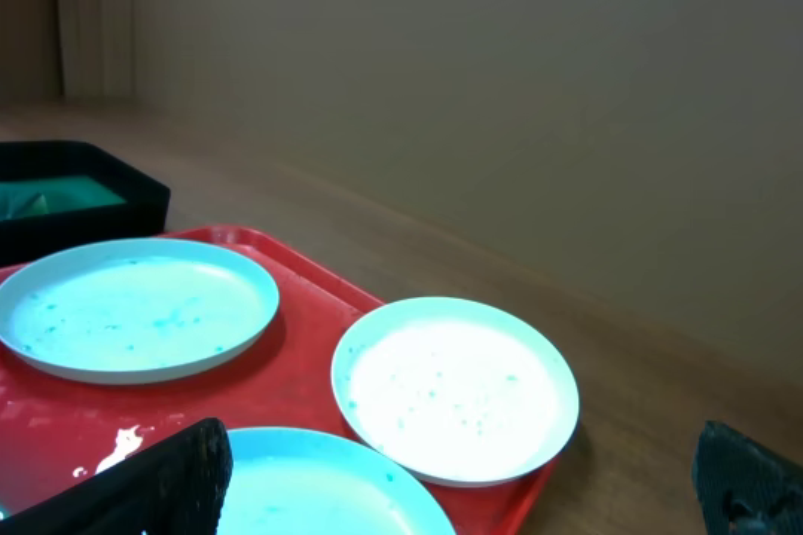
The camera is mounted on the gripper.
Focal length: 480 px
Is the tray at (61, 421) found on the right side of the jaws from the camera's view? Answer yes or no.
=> no
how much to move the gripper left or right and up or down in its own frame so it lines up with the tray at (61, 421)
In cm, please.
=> left 23.4 cm / down 12.6 cm
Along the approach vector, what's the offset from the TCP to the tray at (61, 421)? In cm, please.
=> 14.1 cm
